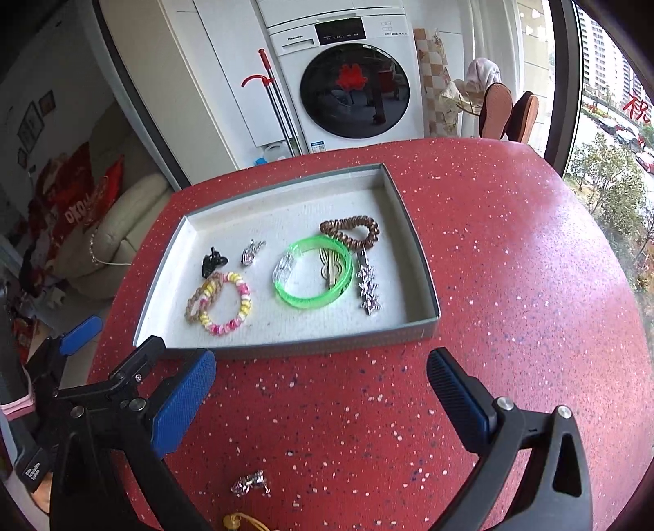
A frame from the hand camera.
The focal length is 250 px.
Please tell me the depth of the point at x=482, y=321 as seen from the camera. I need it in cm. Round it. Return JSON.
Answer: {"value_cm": 18}
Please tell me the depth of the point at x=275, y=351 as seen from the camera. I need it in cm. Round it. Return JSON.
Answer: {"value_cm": 19}
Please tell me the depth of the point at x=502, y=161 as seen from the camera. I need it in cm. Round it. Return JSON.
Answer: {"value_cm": 29}
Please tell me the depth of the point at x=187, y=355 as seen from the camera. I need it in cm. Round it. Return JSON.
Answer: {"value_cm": 20}
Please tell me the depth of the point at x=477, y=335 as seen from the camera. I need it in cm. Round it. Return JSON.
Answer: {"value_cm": 17}
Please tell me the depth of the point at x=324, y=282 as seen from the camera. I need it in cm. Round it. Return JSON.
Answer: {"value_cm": 23}
